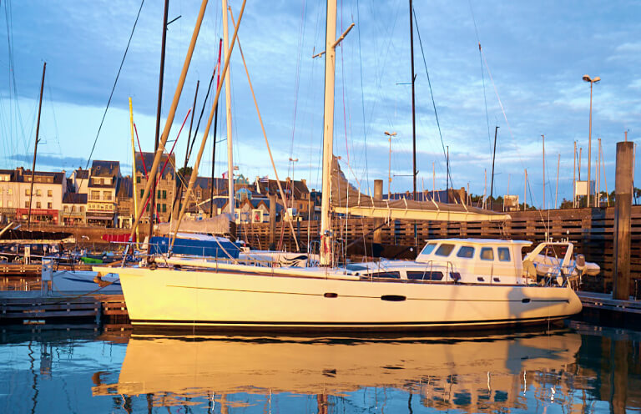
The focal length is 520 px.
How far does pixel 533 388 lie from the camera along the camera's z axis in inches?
400

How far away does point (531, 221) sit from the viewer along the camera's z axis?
77.6 ft

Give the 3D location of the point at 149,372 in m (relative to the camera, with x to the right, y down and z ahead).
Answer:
(-3.41, 3.31, 10.41)

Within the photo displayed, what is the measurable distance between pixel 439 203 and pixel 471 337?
4120mm

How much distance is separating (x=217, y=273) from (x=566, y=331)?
36.1ft

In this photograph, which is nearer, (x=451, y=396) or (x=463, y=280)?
(x=451, y=396)

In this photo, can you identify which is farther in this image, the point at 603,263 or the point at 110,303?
the point at 603,263

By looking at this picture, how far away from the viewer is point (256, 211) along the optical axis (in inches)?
2879

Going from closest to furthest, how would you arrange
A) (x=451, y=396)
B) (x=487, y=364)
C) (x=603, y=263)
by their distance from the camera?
(x=451, y=396), (x=487, y=364), (x=603, y=263)

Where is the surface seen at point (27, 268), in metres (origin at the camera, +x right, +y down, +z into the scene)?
(-14.70, 3.07, 26.09)

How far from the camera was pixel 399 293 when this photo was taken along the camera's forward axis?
555 inches

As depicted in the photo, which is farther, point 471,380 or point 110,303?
point 110,303

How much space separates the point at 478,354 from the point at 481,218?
485 cm

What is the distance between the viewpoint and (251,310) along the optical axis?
43.8 feet

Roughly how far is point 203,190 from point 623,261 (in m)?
67.2

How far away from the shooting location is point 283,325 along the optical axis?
13.7 meters

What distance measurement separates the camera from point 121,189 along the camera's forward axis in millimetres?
78875

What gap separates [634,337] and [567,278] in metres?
2.42

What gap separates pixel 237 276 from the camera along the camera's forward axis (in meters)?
13.0

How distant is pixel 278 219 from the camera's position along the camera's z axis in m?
71.7

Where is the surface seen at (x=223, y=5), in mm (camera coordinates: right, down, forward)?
(-3955, -8198, 21188)

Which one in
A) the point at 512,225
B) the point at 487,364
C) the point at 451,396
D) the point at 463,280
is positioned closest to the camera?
the point at 451,396

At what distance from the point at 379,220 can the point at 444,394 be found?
41.8ft
